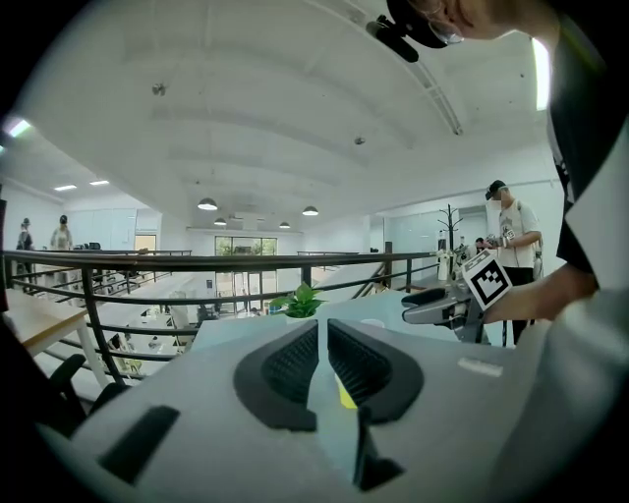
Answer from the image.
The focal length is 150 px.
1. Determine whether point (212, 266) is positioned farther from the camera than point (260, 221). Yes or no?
No.
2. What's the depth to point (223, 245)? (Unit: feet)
17.9 feet.
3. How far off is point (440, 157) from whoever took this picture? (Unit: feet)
7.8 feet.
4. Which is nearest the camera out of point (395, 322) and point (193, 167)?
Point (395, 322).
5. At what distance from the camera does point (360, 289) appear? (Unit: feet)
10.7 feet.
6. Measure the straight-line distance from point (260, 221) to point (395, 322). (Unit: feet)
19.8 feet.
